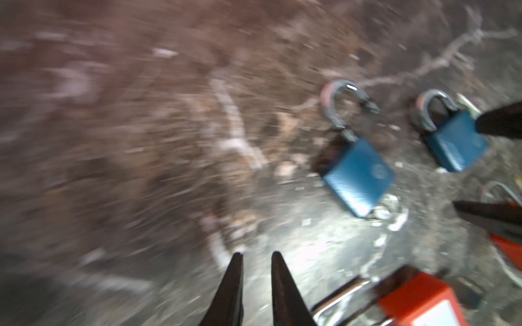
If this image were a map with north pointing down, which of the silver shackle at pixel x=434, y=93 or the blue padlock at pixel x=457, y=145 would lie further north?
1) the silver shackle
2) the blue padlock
2) the blue padlock

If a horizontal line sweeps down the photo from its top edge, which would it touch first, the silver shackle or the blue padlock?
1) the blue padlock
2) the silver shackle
2) the silver shackle

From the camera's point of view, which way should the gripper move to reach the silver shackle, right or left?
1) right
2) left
1) right

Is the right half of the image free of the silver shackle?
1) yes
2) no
2) no

